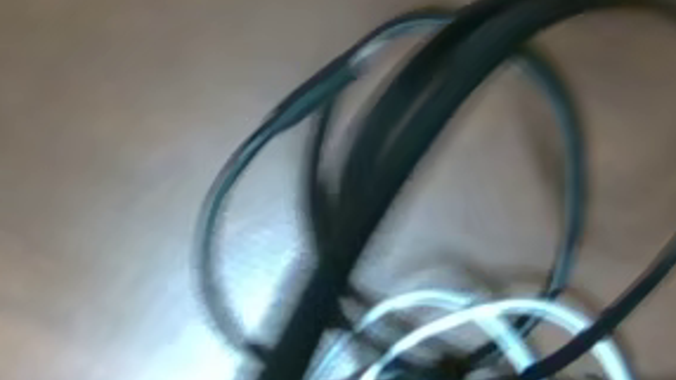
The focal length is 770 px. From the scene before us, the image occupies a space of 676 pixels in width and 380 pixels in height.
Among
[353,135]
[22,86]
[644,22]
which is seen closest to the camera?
[644,22]

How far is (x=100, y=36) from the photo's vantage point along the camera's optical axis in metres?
0.258

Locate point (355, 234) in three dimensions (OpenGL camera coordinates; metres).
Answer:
(0.005, -0.015, -0.248)

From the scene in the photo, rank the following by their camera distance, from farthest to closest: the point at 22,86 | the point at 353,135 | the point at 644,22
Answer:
1. the point at 22,86
2. the point at 353,135
3. the point at 644,22

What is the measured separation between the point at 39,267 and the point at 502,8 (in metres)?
0.184

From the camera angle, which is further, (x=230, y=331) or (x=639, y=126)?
(x=230, y=331)

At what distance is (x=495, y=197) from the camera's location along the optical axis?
23.6 cm

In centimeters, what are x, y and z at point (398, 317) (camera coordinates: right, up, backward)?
(1.9, -4.1, -24.8)

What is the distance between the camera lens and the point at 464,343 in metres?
0.245

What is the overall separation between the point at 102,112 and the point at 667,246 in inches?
7.31

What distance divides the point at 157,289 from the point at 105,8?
0.320ft

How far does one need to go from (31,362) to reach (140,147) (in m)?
0.095

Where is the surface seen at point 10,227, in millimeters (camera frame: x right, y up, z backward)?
(-120, -14, -276)

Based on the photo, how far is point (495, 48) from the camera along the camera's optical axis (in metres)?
0.230

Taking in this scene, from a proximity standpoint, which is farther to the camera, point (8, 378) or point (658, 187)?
point (8, 378)

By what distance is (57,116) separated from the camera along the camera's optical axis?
0.265 m

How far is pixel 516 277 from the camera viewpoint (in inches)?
9.38

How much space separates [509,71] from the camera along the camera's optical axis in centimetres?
23.0

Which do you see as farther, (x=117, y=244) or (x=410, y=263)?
(x=117, y=244)

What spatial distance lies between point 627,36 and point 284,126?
10.6 centimetres

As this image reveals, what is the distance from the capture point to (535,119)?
230 mm

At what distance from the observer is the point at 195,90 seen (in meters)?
0.253

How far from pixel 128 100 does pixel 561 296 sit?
154 millimetres
